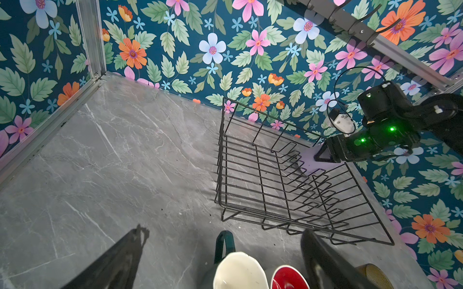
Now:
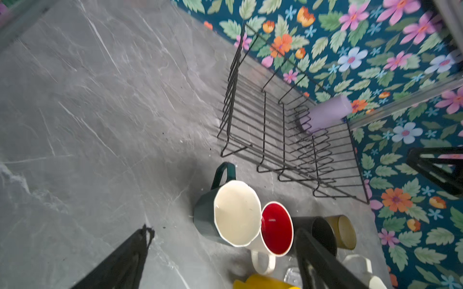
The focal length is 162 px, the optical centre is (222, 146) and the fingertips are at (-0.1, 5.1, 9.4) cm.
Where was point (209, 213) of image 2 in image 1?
out of view
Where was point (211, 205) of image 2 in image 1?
[211, 287]
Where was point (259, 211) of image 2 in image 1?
[265, 284]
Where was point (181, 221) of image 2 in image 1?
out of view
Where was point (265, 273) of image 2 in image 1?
out of view
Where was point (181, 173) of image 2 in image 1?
[182, 249]
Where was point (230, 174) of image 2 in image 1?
[229, 245]
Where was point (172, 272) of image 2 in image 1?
out of view
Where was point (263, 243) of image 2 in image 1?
out of view
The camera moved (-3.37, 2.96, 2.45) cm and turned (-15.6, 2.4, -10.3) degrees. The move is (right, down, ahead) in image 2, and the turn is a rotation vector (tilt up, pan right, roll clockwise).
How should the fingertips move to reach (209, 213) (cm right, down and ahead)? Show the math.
Same point in image 1: out of view, so can't triangulate
Estimated depth ≈ 22.6 cm
Right of the camera ≈ -1.8 cm
Down from the camera ≈ 8.8 cm
From the fingertips = (right, down, depth) - fingertips = (-1.8, 8.8, 22.6) - (-0.1, 5.1, 9.4) = (-1.7, 3.7, 13.2) cm
If I closed now, would that point be between the fingertips? no
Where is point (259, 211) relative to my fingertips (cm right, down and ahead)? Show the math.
Same point in image 1: (265, 284)
Lens distortion: small, but non-square pixels can throw off triangulation
Estimated depth ≈ 25.0 cm
Right of the camera ≈ 5.7 cm
Down from the camera ≈ 9.4 cm
From the fingertips = (right, down, depth) - fingertips = (5.7, 9.4, 25.0) - (-0.1, 5.1, 9.4) = (5.8, 4.3, 15.6) cm
If I closed now, would that point be between the fingertips? no
